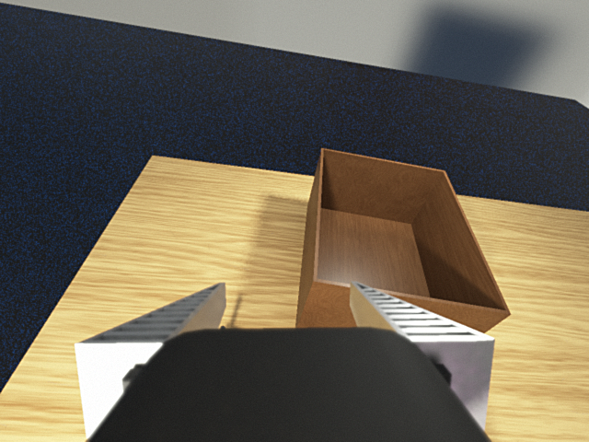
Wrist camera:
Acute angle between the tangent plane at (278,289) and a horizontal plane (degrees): 0 degrees
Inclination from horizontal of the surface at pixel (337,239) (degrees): 0 degrees
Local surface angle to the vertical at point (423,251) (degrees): 1 degree
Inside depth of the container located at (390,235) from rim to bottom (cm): 17.0cm
